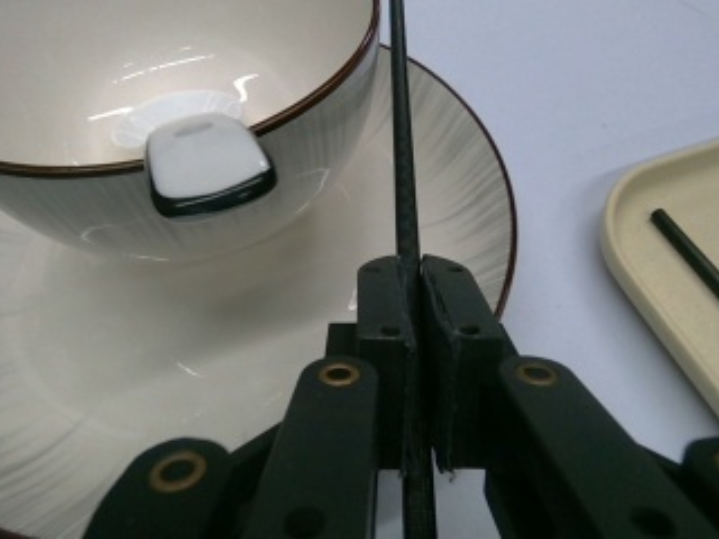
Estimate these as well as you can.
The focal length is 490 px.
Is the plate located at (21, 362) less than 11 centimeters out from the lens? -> no
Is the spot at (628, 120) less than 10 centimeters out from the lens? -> no
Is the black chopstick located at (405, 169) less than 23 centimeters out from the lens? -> yes
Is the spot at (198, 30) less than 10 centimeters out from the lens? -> no
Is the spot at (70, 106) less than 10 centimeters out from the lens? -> no
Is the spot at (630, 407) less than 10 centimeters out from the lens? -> no
